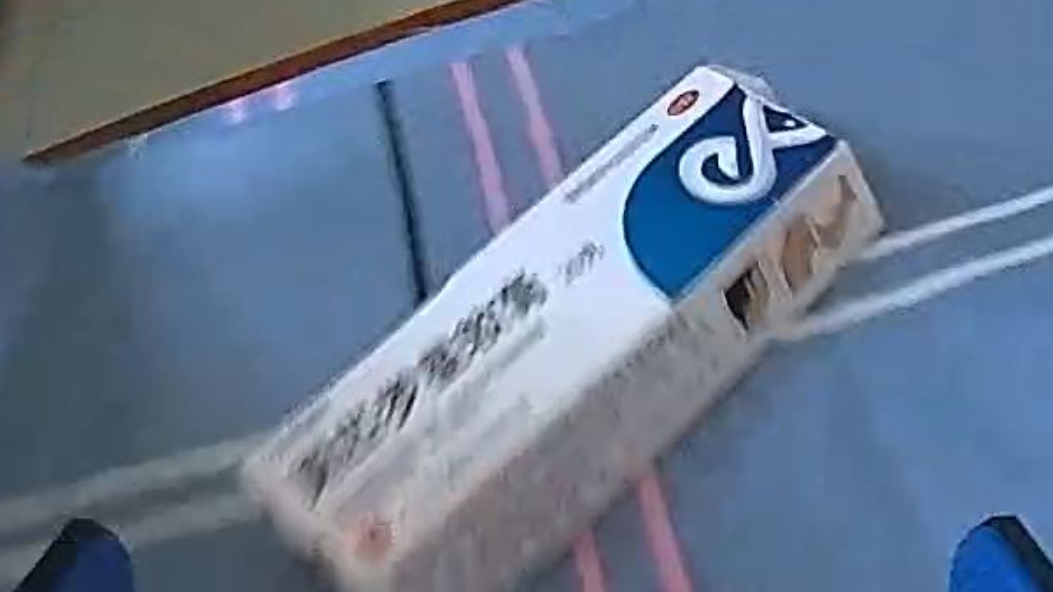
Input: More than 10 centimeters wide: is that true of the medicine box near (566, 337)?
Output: no
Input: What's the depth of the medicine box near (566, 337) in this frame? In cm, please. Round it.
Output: roughly 21 centimeters
